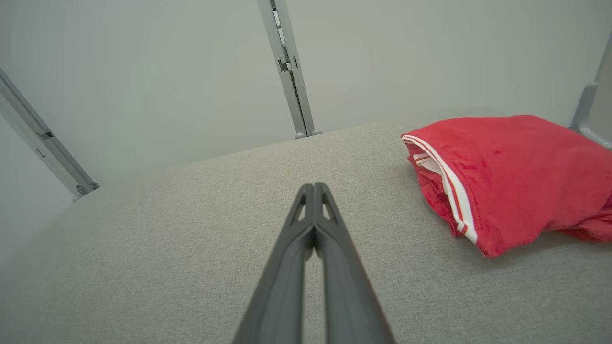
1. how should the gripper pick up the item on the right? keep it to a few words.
pinch a fold and lift gently
2. please estimate depth for the garment at (516,177)
Answer in a sentence.
Relative to the camera, the garment at (516,177) sits at a depth of 0.230 meters.
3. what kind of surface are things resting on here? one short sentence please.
it's a plain, light grey-beige surface with a fine, speckled texture.
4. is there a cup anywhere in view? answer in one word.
no
